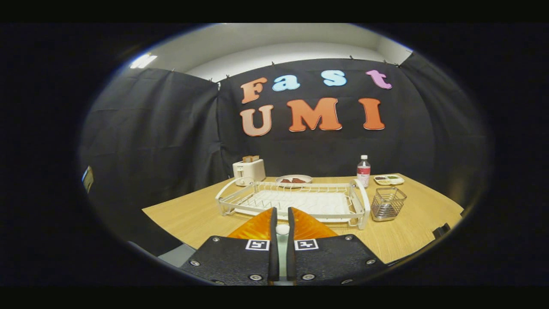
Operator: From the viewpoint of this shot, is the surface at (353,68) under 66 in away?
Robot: Yes.
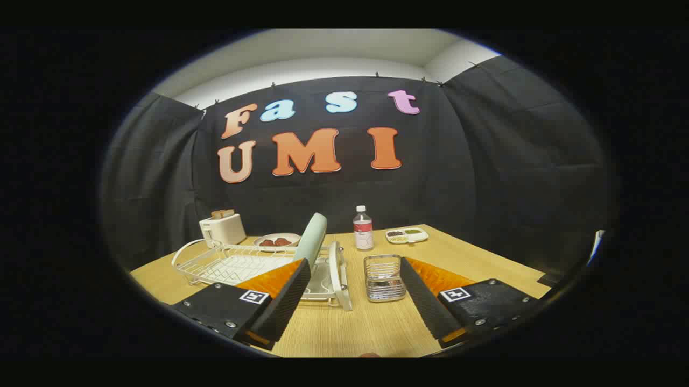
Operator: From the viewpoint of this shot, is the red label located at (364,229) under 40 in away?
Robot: Yes.
